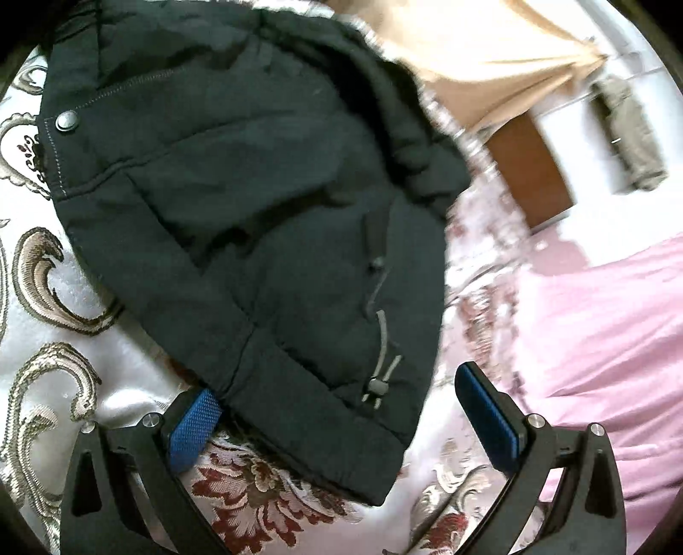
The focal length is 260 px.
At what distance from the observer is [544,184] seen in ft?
4.30

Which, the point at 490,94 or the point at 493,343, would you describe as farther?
the point at 490,94

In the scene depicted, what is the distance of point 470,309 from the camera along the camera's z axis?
0.47m

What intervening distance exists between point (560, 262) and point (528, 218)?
0.60 metres

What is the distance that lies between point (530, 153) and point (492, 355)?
5.171 ft

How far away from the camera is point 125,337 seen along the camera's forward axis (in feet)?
0.31

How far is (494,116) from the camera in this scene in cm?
120.5

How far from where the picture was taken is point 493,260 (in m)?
0.67

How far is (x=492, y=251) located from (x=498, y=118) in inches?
48.60

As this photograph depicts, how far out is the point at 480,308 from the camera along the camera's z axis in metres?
0.51

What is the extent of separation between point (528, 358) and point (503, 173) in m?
1.39

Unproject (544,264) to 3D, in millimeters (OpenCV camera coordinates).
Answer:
(1084, -156, 1142)

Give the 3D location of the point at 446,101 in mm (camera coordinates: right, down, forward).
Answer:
(558, -1067, 1110)

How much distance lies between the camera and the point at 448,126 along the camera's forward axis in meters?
1.00

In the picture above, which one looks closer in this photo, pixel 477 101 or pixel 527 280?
pixel 527 280

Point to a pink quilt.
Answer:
[598,342]

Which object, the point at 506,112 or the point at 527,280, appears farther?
the point at 506,112

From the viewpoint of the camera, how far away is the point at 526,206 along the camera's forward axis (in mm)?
1457
